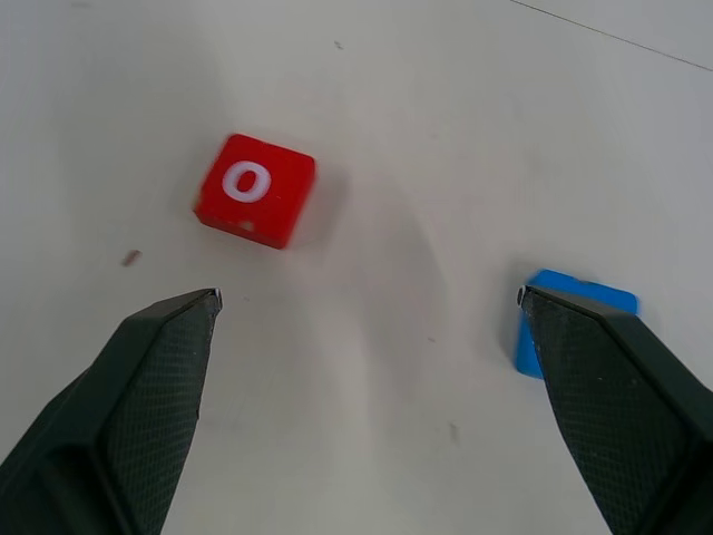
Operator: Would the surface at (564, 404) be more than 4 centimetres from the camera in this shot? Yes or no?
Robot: yes
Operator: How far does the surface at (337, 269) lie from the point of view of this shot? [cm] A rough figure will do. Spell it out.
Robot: fifteen centimetres
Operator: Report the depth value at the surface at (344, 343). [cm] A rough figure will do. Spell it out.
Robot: fourteen centimetres
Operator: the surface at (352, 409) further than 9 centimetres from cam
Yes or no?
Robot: yes
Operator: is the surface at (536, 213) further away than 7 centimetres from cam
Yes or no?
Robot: yes
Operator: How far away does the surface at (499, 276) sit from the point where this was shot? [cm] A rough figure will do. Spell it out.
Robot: fifteen centimetres
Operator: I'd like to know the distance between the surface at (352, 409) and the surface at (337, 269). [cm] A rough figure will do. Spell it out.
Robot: four centimetres
